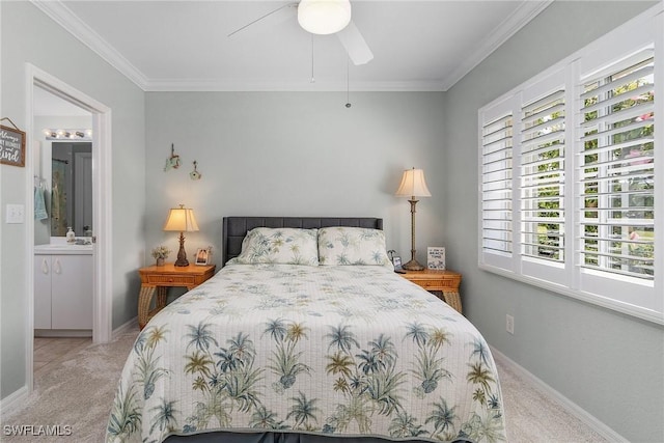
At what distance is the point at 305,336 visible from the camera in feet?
4.93

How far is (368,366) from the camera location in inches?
58.4

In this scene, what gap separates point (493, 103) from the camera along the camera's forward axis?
2797 millimetres

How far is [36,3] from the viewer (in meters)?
2.25

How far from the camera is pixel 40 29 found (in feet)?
7.54

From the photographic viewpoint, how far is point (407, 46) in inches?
115

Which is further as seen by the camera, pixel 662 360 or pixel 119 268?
pixel 119 268

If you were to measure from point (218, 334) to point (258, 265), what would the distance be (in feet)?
5.14

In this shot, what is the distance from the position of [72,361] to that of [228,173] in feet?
7.22

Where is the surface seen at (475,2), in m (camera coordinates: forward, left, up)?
(2.33, -1.02, 1.55)

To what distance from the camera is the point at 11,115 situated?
2.07 m

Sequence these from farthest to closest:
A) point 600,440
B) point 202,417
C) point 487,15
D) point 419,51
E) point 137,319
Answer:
point 137,319, point 419,51, point 487,15, point 600,440, point 202,417

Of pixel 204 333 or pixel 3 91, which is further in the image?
pixel 3 91

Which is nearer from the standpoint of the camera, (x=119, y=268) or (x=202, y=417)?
(x=202, y=417)

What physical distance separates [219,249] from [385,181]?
204 centimetres

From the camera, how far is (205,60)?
3219mm

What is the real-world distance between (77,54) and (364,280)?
2.93 m

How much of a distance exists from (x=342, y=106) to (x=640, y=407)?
3.36 m

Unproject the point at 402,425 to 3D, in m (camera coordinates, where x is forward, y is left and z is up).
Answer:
(1.47, -0.31, -0.91)

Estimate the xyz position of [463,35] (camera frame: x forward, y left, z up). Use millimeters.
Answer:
(2766, -1101, 1558)

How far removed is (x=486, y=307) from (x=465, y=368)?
67.1 inches

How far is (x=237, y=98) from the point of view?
3.72 m

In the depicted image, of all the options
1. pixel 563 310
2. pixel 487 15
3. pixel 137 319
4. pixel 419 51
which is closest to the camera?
pixel 563 310
